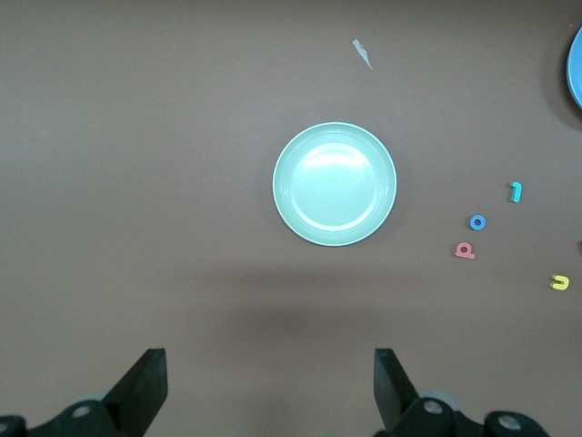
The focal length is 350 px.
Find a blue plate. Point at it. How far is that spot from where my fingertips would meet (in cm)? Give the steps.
Where the fingertips would meet: at (271, 355), depth ≈ 16.4 cm
Blue plate: at (334, 177), depth ≈ 57.9 cm
Ahead = object depth − fingertip depth = 57.9 − 16.4 = 41.5 cm
Right of the fingertips ≈ 7.7 cm
Down from the fingertips ≈ -13.7 cm
Straight-line distance = √(ahead² + right² + down²) = √(41.5² + 7.7² + (-13.7)²) = 44.4 cm
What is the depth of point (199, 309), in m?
0.618
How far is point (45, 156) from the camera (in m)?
0.603
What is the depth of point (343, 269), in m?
0.601
